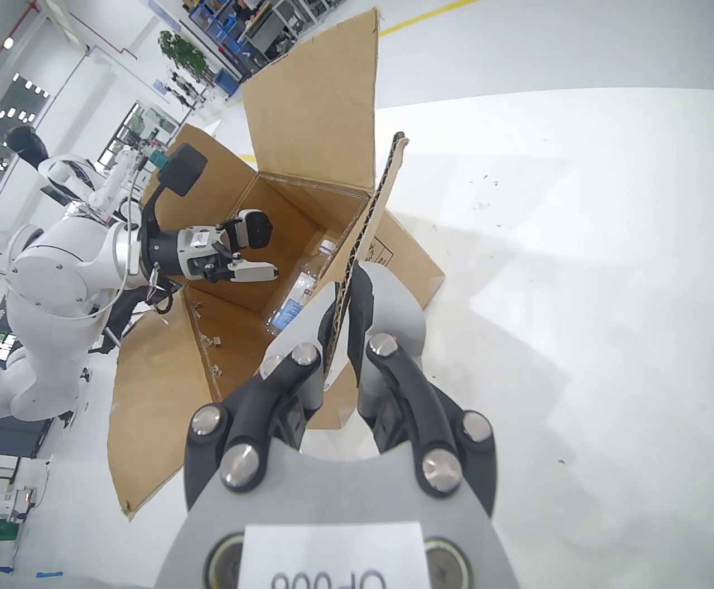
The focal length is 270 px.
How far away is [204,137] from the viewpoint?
36.6 centimetres

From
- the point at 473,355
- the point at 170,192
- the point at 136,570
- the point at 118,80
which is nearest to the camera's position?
the point at 473,355

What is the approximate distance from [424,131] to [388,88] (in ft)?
5.82

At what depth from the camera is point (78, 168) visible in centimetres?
161.3

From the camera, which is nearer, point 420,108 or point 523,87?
point 420,108

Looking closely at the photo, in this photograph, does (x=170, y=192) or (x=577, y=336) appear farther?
(x=170, y=192)

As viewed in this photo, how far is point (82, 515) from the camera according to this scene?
2.08 metres

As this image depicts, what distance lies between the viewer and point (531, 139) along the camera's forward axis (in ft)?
1.05

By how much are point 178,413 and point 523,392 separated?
0.30m

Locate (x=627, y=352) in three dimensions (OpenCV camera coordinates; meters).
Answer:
(0.229, 0.052, 0.196)

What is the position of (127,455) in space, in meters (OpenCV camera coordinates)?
(-0.188, 0.146, 0.224)

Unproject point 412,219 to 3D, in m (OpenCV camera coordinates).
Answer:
(0.102, -0.102, 0.398)

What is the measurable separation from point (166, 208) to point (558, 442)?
0.51 m

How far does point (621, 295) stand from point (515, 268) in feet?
0.30

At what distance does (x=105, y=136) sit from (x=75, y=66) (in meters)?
1.47

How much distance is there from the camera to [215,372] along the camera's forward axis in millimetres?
252

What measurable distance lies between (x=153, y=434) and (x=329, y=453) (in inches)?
7.95

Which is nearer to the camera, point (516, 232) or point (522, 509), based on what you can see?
point (522, 509)

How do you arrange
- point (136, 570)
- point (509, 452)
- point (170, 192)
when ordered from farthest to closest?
point (136, 570) → point (170, 192) → point (509, 452)

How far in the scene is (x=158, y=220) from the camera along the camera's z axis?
363mm

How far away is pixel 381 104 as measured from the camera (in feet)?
5.91

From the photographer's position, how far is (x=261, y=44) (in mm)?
4440

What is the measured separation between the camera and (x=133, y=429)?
23.8cm
